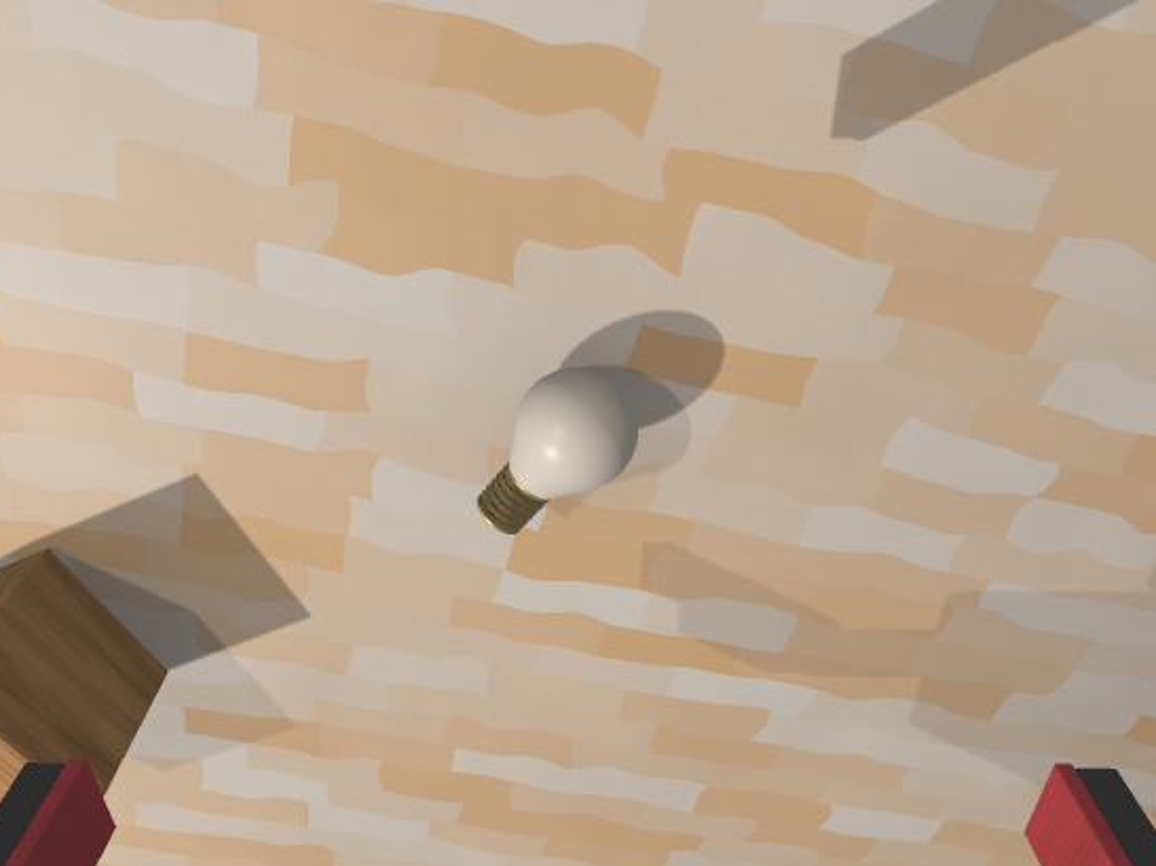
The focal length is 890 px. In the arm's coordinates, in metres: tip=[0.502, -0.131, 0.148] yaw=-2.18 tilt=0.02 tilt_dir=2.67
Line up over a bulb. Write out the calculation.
Bulb: pixel (561, 444)
Spot straight below the gripper: (568, 447)
Error right in the picture ≈ -0.001 m
Error up in the picture ≈ 0.000 m
Picture right, in the arm's axes = (cos(yaw), sin(yaw)) = (cos(-2.18), sin(-2.18)) = (-0.572, -0.820)
Picture up, in the arm's axes = (-sin(yaw), cos(yaw)) = (0.820, -0.572)
Move = error right · picture right + error up · picture up = -0.001 · (-0.572, -0.820) + 0.000 · (0.820, -0.572) = (0.001, 0.001) m
Target = tip + move = (0.502, -0.131) + (0.001, 0.001) = (0.503, -0.130) m
Distance to move = √(0.001² + 0.001²) = 0.001 m
Lined up before the move (within 0.02 m)? 0.001 < 0.02, so yes
